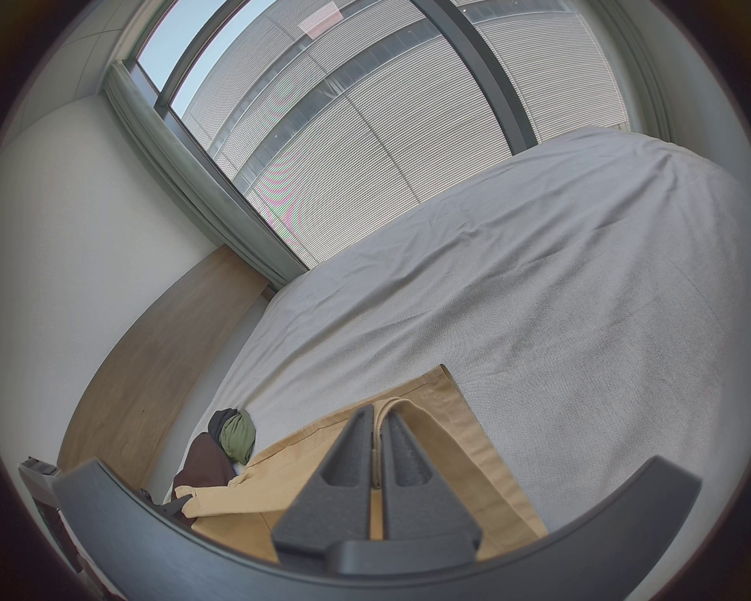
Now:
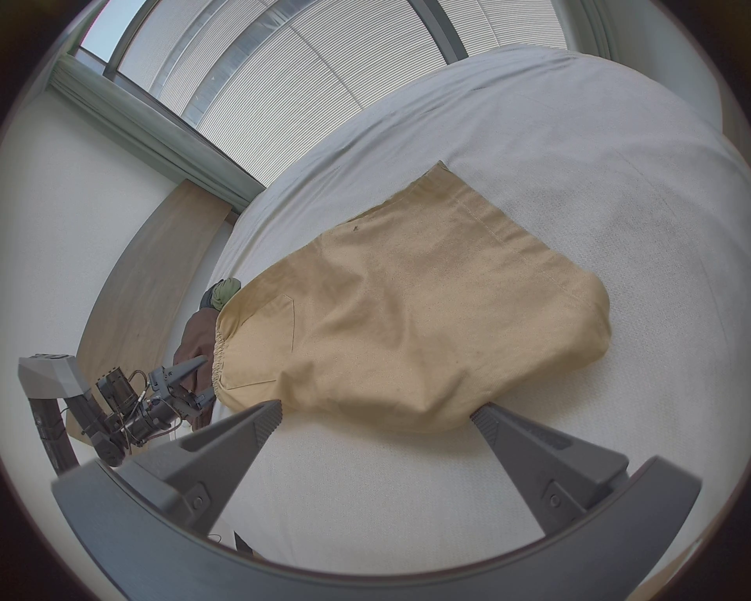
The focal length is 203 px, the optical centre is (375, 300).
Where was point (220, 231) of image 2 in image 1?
[252, 309]
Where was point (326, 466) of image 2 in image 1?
out of view
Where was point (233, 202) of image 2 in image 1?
[271, 279]
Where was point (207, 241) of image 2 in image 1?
[236, 319]
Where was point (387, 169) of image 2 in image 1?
[496, 410]
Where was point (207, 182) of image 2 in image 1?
[246, 253]
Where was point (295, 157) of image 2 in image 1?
[341, 242]
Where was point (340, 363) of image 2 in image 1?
out of view
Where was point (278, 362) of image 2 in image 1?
out of view
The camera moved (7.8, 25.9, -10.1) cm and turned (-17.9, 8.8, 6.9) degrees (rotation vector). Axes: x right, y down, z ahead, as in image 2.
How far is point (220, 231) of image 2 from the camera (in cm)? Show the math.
Same point in image 1: (252, 309)
Lens distortion: too large to triangulate
Depth by eye ≈ 107.4 cm
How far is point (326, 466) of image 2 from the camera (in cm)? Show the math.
Same point in image 1: out of view, so can't triangulate
Depth by eye ≈ 15.7 cm
